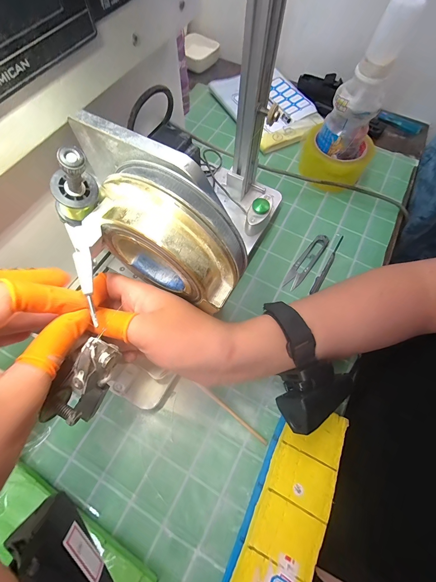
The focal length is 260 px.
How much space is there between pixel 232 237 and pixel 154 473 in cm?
25.2

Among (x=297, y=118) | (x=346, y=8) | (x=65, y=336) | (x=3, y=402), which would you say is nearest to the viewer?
(x=3, y=402)

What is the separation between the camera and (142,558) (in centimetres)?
23.4

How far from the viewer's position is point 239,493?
0.850 ft

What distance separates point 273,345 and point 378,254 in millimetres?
264

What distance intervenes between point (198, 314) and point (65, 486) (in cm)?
23.0

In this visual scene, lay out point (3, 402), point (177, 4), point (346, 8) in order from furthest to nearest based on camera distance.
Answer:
point (346, 8), point (177, 4), point (3, 402)

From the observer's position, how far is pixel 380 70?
11.61 inches

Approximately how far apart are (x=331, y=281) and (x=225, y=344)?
22.9cm

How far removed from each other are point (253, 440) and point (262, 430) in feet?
0.047

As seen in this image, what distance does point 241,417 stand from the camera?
28.8cm

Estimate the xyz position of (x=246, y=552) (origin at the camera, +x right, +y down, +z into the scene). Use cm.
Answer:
(2.5, 22.6, 22.2)

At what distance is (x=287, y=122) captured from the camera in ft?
1.506

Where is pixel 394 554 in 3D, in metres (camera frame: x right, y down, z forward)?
(0.224, 0.334, 0.327)

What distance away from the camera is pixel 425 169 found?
47.7 cm

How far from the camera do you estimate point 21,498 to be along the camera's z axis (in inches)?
9.55

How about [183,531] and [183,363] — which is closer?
[183,363]

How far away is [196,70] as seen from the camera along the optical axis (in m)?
0.536

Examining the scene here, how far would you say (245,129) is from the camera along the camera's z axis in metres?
0.296

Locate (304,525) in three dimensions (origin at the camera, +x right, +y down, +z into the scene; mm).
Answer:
(77, 210, 231)

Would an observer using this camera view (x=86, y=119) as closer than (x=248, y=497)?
Yes

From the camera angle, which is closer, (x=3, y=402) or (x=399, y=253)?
(x=3, y=402)

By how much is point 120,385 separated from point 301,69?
95.9 centimetres
